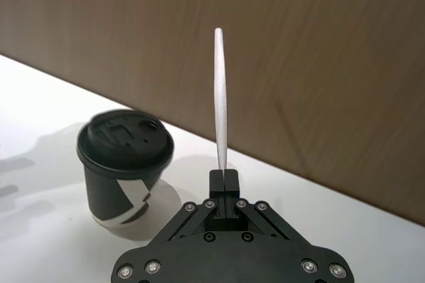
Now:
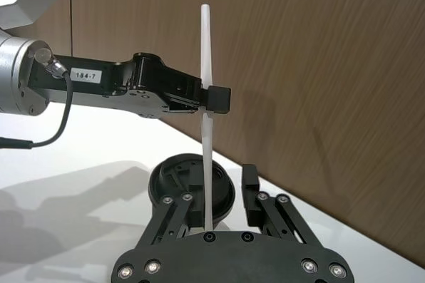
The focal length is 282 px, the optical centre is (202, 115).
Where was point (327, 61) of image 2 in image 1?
[253, 8]
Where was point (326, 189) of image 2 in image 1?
[261, 137]
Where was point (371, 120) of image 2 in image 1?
[297, 63]
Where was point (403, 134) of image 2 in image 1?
[324, 74]
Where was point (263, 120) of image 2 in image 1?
[196, 77]
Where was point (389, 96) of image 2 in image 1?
[310, 38]
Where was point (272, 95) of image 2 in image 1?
[203, 48]
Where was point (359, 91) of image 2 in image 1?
[284, 36]
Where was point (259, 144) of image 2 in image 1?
[194, 102]
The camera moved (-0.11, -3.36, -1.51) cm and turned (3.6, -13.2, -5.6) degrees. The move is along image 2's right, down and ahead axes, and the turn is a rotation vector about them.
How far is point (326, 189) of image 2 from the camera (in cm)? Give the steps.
Same point in image 1: (261, 137)
Lens distortion: small
With the camera's turn undone = (261, 137) rotated by (-3.6, 13.2, 5.6) degrees = (331, 167)
Parallax in y = 167 − 189 = -22 px
Pixels from centre = 167 − 115 = 52 px
Depth = (focal length × move down − pixels from centre × move ahead) / parallax = (282 × (-3.36) − 52 × (-1.51)) / (-22) = (-947.52 − (-78.52)) / (-22) = -869 / (-22) = 39.5 cm
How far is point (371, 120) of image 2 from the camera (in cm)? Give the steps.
Same point in image 1: (297, 63)
Lens distortion: small
With the camera's turn undone = (297, 63) rotated by (-3.6, 13.2, 5.6) degrees = (380, 90)
Parallax in y = 90 − 120 = -30 px
Pixels from centre = 90 − 115 = -25 px
Depth = (focal length × move down − pixels from centre × move ahead) / parallax = (282 × (-3.36) − (-25) × (-1.51)) / (-30) = (-947.52 − 37.75) / (-30) = -985.27 / (-30) = 32.8 cm
